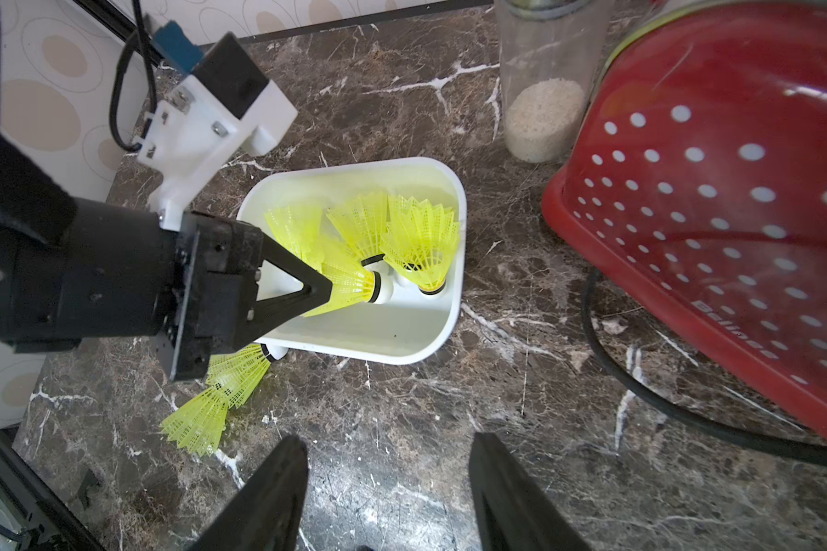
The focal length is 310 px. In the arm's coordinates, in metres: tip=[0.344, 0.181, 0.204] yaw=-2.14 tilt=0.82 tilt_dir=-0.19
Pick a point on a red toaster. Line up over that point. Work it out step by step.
Red toaster: at (712, 215)
Going straight down, the gripper lands at: (471, 399)
Gap right in the image ≈ 0.121 m
Gap up in the image ≈ 0.082 m
Image right, in the arm's axes = (cos(yaw), sin(yaw)) = (cos(-2.14), sin(-2.14)) = (-0.539, -0.842)
Image up, in the arm's axes = (-sin(yaw), cos(yaw)) = (0.842, -0.539)
Move = gap right × image right + gap up × image up = 0.121 × (-0.539, -0.842) + 0.082 × (0.842, -0.539) = (0.004, -0.146) m
Target = tip + move = (0.344, 0.181) + (0.004, -0.146) = (0.348, 0.035) m
Distance to move = √(0.004² + (-0.146)²) = 0.146 m
Already lined up (within 0.02 m)? 0.146 ≥ 0.02, so no
